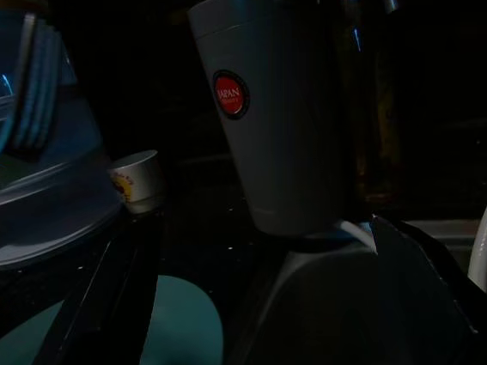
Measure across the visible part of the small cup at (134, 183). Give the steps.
Actual span ≈ 7.0 cm
Opposite edges: (116, 188), (162, 177)
Span in pixels = √((162 - 116)² + (188 - 177)²) = 47 px
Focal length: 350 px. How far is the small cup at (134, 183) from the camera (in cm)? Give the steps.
Depth = focal length · actual span / span in pixels = 350 · 7.0 / 47 = 52.1 cm
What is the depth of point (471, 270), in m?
0.190
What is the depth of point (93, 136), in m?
0.539
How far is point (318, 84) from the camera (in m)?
0.314
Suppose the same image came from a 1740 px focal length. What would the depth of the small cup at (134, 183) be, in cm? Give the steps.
Depth = focal length · actual span / span in pixels = 1740 · 7.0 / 47 = 259.1 cm
